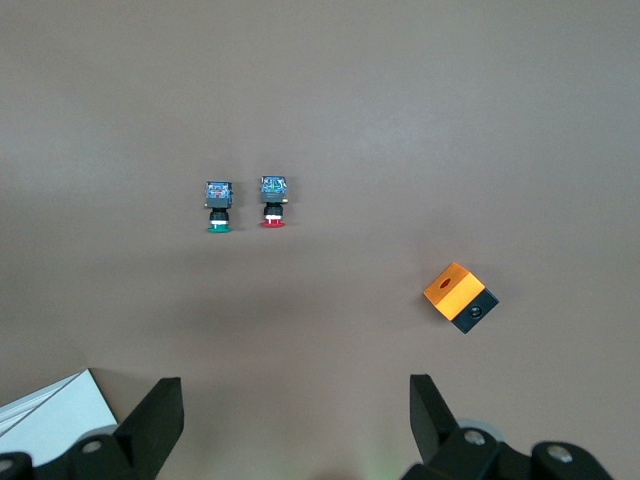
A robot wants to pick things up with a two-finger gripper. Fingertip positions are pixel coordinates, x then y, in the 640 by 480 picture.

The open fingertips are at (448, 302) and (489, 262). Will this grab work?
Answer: No

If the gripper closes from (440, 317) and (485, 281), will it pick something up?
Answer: Yes

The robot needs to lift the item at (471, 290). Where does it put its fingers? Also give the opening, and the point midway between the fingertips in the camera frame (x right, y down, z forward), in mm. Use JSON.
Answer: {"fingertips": [[441, 316], [482, 280]], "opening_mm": 84, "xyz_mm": [214, 88, 594]}

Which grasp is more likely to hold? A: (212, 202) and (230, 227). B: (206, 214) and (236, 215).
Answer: B

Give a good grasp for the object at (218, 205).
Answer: [[203, 201], [241, 205]]

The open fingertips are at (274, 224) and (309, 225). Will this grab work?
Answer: No

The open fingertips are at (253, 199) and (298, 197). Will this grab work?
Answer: Yes

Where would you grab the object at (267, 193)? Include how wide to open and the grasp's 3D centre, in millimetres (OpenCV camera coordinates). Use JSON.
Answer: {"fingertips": [[258, 202], [293, 200]], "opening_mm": 57, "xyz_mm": [-74, -64, 619]}

